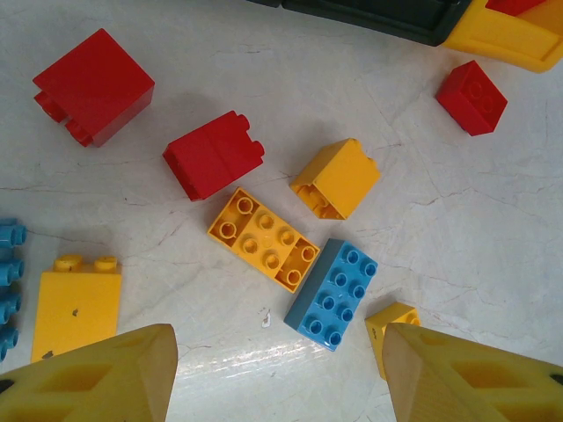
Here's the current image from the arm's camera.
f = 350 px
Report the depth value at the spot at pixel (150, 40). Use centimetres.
It's 19.0 cm away.

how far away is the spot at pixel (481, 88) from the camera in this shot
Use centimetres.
The camera is 26.3 cm from the spot at pixel (481, 88).

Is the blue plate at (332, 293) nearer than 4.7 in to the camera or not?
No

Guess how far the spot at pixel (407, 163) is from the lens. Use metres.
0.262 m.

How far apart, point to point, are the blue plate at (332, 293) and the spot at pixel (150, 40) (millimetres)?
180 mm or so.

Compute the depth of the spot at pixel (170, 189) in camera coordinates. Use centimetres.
I'd estimate 19.4 cm.

